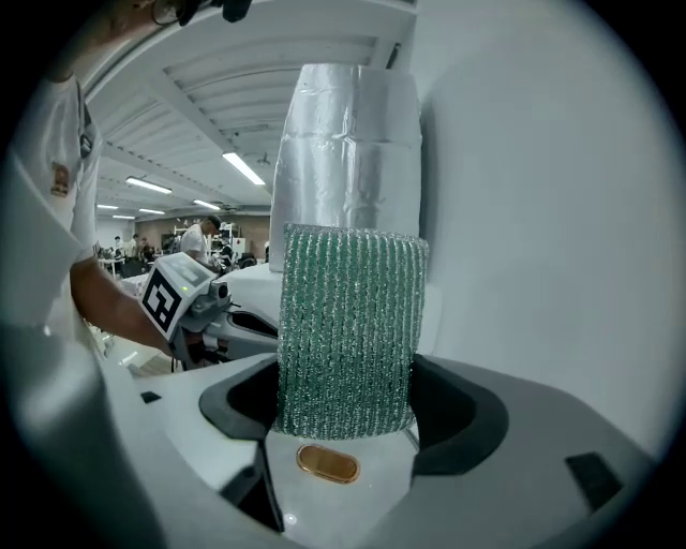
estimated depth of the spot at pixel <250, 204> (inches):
138.4
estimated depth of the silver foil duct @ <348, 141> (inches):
13.2
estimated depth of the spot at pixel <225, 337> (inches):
5.4
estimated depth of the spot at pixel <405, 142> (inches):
13.7
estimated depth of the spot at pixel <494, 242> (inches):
8.9
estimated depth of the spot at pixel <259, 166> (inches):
94.7
